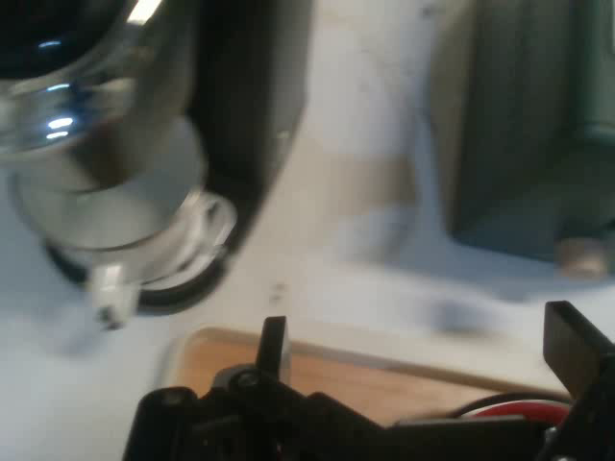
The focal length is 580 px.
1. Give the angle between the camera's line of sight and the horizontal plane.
About 70 degrees
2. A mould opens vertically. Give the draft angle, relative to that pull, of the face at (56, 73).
About 56 degrees
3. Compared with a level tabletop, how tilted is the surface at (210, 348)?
About 4 degrees
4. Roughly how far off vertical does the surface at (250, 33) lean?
About 8 degrees
